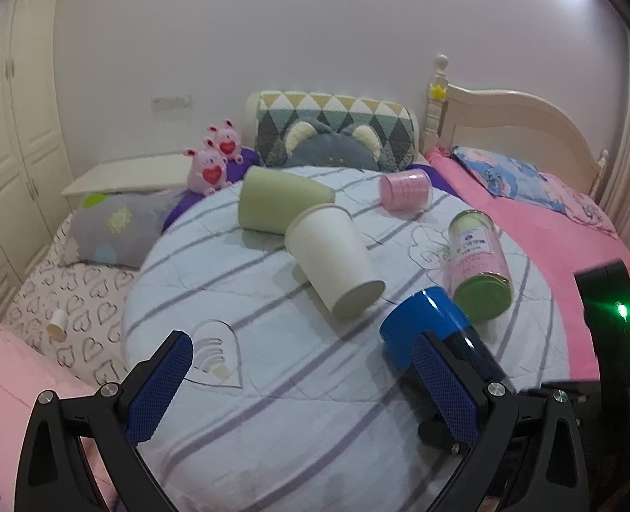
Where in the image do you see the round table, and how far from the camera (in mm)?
(263,404), 164 mm

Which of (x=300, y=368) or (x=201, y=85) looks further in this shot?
(x=201, y=85)

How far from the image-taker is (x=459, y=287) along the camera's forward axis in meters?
0.221

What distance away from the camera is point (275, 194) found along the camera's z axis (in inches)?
11.11

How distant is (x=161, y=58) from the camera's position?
33.75 inches

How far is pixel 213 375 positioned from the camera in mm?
176

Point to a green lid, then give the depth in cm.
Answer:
(483, 297), 21.4 cm

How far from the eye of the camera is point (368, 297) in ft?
0.725

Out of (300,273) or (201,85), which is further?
(201,85)

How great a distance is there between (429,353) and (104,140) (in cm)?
179.1

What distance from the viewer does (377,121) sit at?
97.4 cm

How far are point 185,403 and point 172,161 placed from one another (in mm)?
1308

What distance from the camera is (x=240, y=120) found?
111.9 centimetres

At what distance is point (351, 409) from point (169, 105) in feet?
4.734

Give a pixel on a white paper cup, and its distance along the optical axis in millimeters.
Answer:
(333, 260), 217 millimeters

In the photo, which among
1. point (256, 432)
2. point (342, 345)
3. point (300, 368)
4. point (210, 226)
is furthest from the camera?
point (210, 226)

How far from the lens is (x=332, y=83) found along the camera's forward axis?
1010mm

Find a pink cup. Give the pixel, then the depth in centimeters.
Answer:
[406, 187], 36.3 centimeters

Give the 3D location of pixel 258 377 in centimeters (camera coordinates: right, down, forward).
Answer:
(-4.1, 9.0, 18.0)

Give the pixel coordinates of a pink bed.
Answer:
(544, 226)

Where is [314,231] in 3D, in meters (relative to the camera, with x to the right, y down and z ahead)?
(-0.001, -0.021, 0.234)

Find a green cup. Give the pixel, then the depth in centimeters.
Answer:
(281, 201), 28.4 centimeters

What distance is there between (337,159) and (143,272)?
0.784 meters
